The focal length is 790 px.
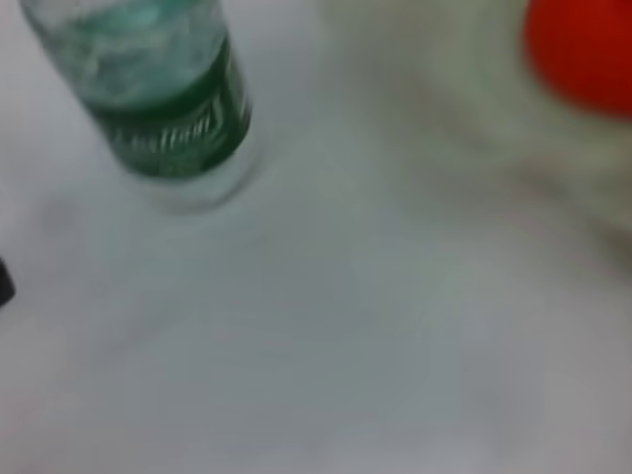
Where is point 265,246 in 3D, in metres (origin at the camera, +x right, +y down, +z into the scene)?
(-0.020, 0.004, 0.318)

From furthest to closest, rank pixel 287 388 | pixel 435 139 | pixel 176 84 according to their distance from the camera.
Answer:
pixel 435 139 > pixel 287 388 > pixel 176 84

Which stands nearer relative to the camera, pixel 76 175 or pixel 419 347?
pixel 419 347

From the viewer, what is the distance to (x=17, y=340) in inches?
12.18

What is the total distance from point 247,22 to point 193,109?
0.118 meters

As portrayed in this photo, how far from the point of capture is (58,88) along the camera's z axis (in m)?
0.362

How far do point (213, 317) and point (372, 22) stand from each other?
15.6 cm

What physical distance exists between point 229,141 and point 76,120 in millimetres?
97

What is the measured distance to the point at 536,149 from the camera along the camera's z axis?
325 mm

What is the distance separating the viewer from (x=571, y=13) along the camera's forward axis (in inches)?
11.99

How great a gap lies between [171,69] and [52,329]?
0.401ft

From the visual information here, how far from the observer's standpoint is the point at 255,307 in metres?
0.307

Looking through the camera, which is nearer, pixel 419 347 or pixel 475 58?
pixel 419 347

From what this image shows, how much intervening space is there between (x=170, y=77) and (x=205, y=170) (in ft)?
0.176

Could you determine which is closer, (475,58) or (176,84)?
(176,84)

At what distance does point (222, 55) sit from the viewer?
0.870 ft

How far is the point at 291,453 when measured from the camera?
28.1cm

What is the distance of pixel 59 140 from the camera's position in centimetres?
34.9

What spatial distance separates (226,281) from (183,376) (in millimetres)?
41

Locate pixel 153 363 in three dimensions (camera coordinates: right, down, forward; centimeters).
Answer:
(-6.2, 4.8, 30.0)

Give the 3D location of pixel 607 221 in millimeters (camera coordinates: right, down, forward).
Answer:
(113, -6, 310)

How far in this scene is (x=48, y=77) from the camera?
1.198 ft

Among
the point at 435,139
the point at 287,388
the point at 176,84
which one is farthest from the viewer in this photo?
the point at 435,139
